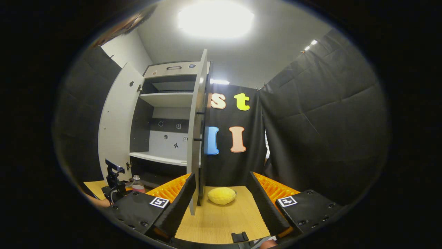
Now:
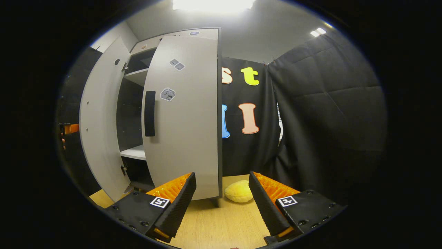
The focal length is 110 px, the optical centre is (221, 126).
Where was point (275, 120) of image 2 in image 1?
[262, 141]
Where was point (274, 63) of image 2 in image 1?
[264, 88]
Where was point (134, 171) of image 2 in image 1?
[137, 170]
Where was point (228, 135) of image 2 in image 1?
[217, 152]
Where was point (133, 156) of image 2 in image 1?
[139, 156]
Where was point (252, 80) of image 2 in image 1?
[243, 105]
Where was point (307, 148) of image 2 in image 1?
[287, 164]
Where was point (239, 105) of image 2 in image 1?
[230, 128]
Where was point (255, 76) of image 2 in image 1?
[246, 101]
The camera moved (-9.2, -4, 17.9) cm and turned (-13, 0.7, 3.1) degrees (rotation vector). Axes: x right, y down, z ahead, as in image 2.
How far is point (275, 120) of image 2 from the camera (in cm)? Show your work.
In image 1: (262, 141)
Lens distortion: too large to triangulate
Depth by eye ≈ 99.2 cm
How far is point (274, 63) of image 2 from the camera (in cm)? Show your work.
In image 1: (264, 88)
Lens distortion: too large to triangulate
Depth by eye ≈ 94.5 cm
